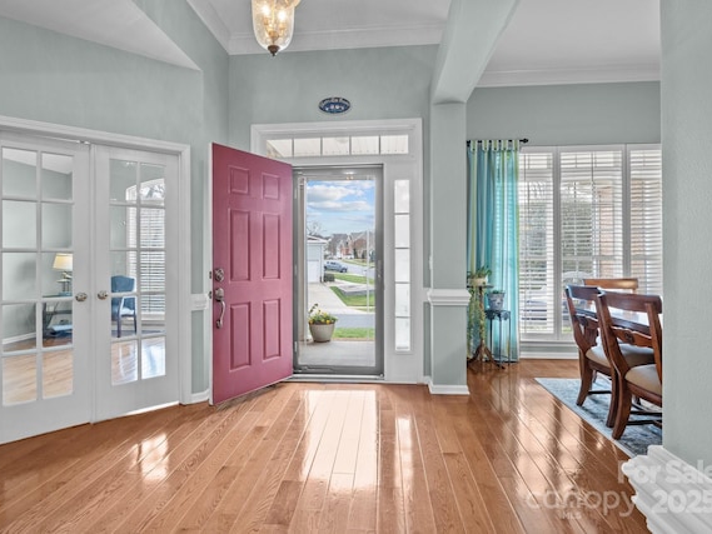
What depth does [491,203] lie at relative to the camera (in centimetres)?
470

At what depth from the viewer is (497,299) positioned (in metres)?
4.51

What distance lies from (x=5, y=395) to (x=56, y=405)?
0.30m

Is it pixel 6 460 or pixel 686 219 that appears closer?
pixel 686 219

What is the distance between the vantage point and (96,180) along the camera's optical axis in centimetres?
297

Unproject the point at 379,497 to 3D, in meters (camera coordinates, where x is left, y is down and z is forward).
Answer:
(-0.12, 1.13, 2.04)

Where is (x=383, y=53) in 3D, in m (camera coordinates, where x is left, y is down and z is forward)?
(-0.25, -1.98, 3.82)

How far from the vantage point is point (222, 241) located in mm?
3279

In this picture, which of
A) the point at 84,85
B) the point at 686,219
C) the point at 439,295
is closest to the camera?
the point at 686,219

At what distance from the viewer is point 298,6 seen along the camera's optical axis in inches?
137

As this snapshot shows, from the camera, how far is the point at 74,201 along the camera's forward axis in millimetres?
2886

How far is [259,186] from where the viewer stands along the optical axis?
3612 millimetres

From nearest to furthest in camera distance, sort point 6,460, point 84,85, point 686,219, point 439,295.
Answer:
point 686,219 < point 6,460 < point 84,85 < point 439,295

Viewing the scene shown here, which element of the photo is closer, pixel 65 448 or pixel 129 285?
pixel 65 448

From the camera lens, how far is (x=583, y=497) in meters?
2.06

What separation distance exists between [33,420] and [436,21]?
14.5 feet

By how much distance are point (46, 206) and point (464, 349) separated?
340cm

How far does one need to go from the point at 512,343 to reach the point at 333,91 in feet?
10.8

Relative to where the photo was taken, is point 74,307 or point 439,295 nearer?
point 74,307

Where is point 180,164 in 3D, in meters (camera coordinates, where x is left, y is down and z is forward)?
(1.43, -0.83, 3.32)

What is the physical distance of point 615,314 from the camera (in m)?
3.18

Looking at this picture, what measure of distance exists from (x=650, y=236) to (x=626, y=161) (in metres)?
0.89

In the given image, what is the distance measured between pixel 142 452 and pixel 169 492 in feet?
1.86
